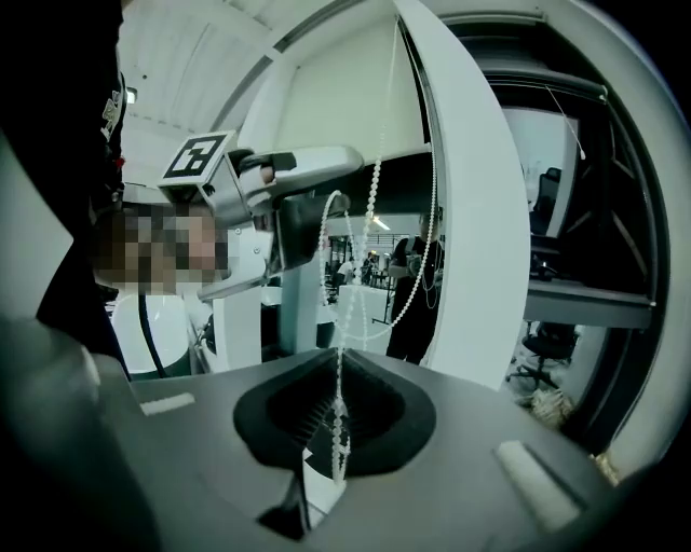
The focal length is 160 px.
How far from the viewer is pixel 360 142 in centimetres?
39.1

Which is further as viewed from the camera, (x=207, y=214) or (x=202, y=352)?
(x=202, y=352)

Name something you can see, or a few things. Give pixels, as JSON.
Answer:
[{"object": "bead chain", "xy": [339, 411]}]

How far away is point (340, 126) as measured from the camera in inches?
16.86

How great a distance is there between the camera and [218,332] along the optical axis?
2.168 feet

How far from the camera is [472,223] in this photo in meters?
0.143

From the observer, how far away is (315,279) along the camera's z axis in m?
1.078

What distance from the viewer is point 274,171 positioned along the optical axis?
119 mm

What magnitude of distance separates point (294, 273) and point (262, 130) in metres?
0.822

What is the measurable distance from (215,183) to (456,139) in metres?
0.267

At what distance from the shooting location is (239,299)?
666 millimetres

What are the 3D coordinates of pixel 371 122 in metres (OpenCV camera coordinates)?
(0.080, -0.432, 0.369)

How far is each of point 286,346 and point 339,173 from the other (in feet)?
3.738

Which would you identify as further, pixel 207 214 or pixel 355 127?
pixel 355 127

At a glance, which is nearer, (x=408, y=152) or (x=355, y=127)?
(x=408, y=152)

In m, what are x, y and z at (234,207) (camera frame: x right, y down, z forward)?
(-0.093, -0.054, 0.118)

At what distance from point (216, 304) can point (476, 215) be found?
37.33 inches

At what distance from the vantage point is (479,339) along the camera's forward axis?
5.33 inches
